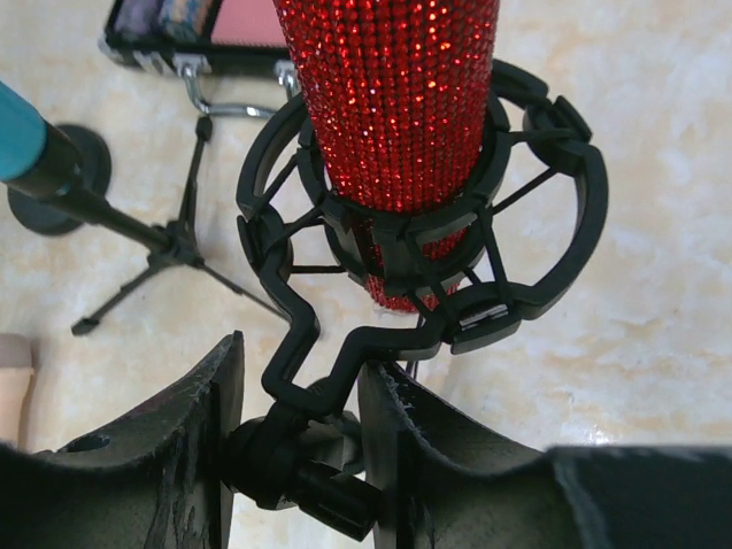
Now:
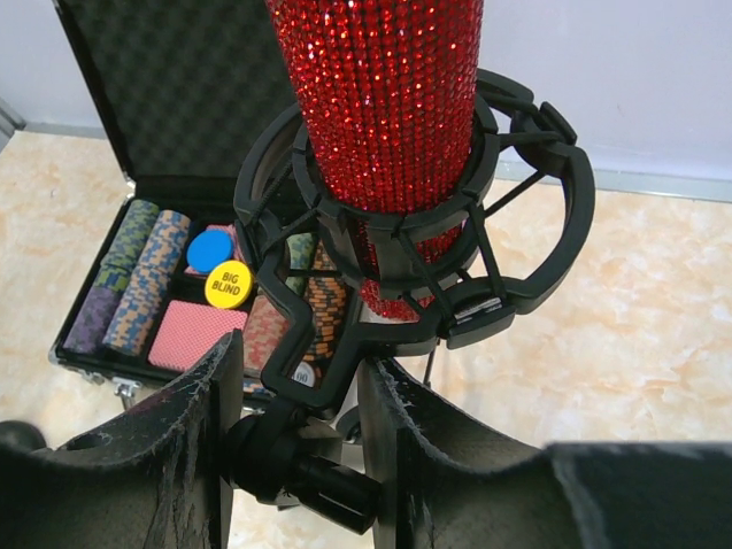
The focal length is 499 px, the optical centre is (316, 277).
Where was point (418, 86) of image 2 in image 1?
moved
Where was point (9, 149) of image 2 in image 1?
out of view
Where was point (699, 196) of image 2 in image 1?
out of view
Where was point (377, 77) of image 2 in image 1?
moved
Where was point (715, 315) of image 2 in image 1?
out of view
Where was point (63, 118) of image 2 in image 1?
out of view
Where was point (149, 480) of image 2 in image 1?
on the gripper
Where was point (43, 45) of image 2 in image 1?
out of view
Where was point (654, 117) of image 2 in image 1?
out of view
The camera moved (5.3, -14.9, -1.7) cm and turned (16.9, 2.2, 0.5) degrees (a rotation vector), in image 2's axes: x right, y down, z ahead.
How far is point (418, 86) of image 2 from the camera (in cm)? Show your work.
Same point in image 1: it moved, so can't triangulate
Depth ≈ 9.5 cm
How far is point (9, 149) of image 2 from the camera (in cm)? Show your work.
Same point in image 1: out of view, so can't triangulate
Depth ≈ 74.6 cm
